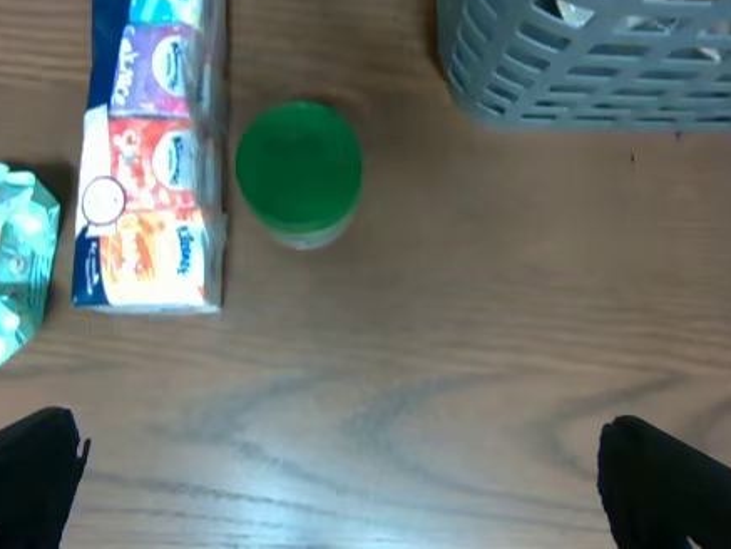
### So if I just push forward from here, do I pass within 5cm of the green-lidded jar?
yep

### How far does the hand have to reach forward to get level with the green-lidded jar?
19.6cm

